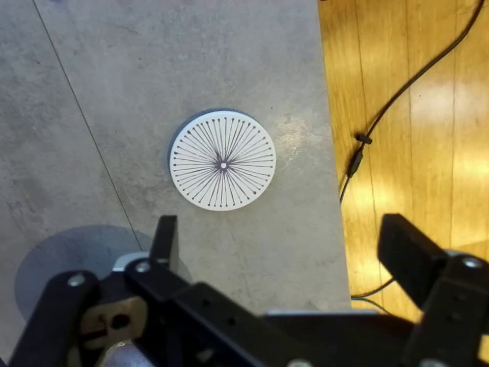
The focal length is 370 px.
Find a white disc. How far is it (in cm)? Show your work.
Location: (222, 159)
Opposite edges: (178, 189), (266, 131)
Size in the image = √((266 - 178)² + (189 - 131)²) = 105 px
Actual size ≈ 10.3 cm
Distance from the camera = focal length · actual size / size in the image = 370 · 10.3 / 105 = 36.3 cm
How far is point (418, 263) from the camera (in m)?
0.13
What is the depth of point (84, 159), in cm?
36.0
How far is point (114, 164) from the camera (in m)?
0.36
